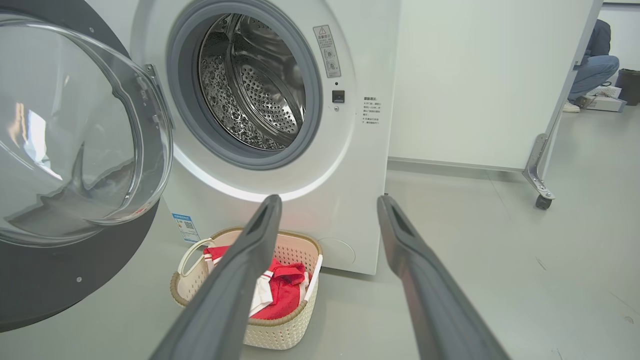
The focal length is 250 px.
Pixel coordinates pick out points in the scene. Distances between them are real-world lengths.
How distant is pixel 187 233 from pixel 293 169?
366 millimetres

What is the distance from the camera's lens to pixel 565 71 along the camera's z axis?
686 millimetres

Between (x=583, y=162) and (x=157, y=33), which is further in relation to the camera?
(x=583, y=162)

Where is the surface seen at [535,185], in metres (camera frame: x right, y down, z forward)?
(0.725, 0.026, 0.796)

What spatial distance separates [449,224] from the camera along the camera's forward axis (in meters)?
0.716

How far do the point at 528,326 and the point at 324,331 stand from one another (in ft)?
1.292

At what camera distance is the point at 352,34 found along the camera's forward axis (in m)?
0.318

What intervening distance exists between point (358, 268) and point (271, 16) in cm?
49.3

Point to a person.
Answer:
(594, 64)

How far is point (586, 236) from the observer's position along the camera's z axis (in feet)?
2.114

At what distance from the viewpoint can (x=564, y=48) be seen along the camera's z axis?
0.658 meters

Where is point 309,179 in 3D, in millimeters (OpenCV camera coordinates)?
(-13, 3, 467)

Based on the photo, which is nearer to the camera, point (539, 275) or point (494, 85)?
point (539, 275)

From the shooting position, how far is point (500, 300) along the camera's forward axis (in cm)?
50.2

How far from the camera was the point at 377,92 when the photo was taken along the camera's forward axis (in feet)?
1.142

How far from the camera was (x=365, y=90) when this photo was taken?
0.350 m

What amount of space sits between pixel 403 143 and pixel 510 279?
54.1 centimetres
